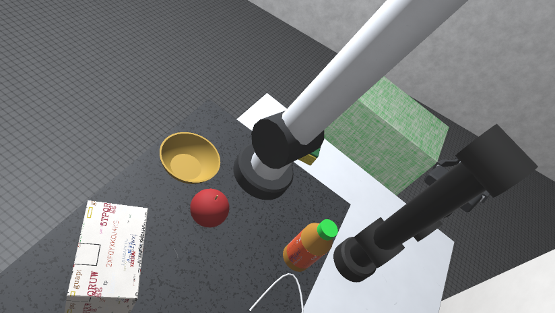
distance from camera to the box at pixel <106, 266>?
A. 394 millimetres B. 613 millimetres
Answer: A
Camera-to-bowl at pixel <189, 158> range?
A. 370 millimetres B. 722 millimetres C. 1410 millimetres D. 2753 millimetres
Answer: B
How far away does the bottle at pixel <310, 245> sit from the point where this was shot?
A. 137 millimetres B. 626 millimetres C. 293 millimetres
Answer: B
Compute the norm of the vector from the box at pixel <106, 266> to the bowl at pixel <189, 158>.
A. 344 millimetres B. 160 millimetres
Answer: A
What's the depth of the spot at <255, 41> in this frame?
A. 4630 millimetres B. 2541 millimetres
Answer: B
Let me know the depth of the spot at <300, 152>.
A. 659 millimetres B. 929 millimetres
Answer: A
Quick sanity check: the spot at <19, 249> more than 960 millimetres out from the camera?
A. Yes B. No
Answer: A
Please compare the spot at <264, 168> and the spot at <286, 88> and say which is nearer to the camera.
A. the spot at <286, 88> B. the spot at <264, 168>
Answer: B
